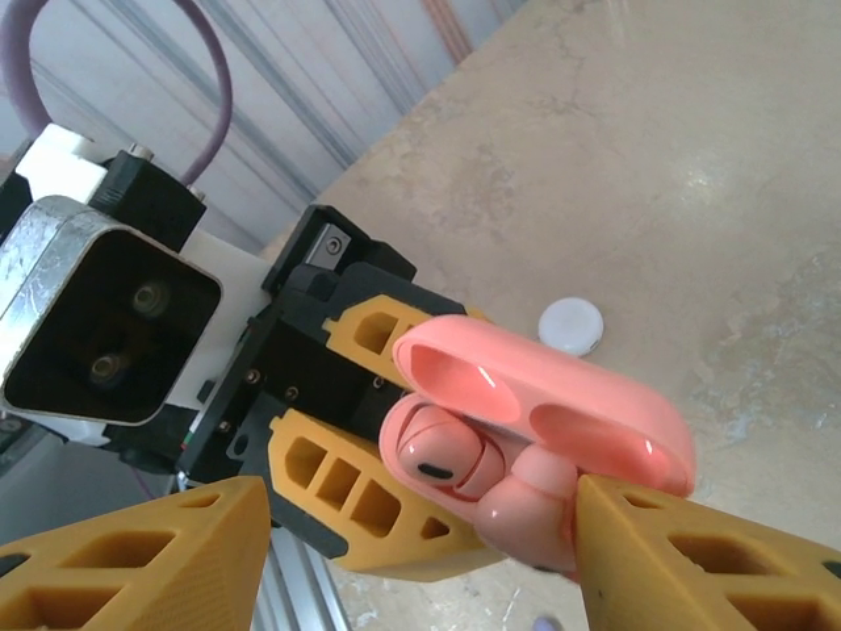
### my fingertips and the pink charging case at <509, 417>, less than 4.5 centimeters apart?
yep

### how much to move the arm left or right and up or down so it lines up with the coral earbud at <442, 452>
0.4 centimeters right and 0.1 centimeters up

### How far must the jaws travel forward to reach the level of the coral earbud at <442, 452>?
1.1 centimeters

